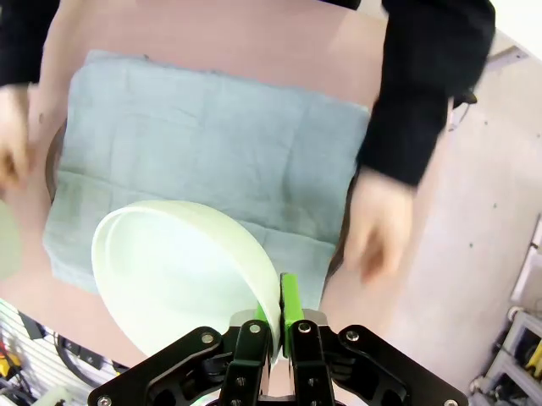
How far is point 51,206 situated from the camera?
0.352 m

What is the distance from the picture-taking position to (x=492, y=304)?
1.348 metres

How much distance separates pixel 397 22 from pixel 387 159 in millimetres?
135

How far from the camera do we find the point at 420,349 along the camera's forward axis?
4.526 feet

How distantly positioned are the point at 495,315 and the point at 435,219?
0.752 meters

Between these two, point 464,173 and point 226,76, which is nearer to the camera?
point 226,76

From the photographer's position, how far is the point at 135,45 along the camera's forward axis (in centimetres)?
35.2

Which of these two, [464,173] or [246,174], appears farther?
[464,173]

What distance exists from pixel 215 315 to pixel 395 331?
1454 mm

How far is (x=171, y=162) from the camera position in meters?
0.368

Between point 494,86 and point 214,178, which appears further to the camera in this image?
point 494,86

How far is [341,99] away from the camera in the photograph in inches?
14.12

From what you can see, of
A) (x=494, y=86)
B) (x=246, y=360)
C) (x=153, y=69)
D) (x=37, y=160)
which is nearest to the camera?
(x=246, y=360)

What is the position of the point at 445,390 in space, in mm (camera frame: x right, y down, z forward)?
(52, 55, 73)

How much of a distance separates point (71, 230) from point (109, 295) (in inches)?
11.26

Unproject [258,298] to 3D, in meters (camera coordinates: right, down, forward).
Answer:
(-0.006, 0.033, 0.110)

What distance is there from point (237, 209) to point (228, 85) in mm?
151

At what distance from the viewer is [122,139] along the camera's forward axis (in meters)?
0.363

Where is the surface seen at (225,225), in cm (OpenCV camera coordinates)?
(-2.0, 0.6, 12.4)

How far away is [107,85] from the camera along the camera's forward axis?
0.345m

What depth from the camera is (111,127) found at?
0.361 m

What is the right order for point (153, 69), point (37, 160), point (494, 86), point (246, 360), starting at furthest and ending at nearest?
point (494, 86) → point (37, 160) → point (153, 69) → point (246, 360)

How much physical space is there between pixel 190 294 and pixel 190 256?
0.086 feet
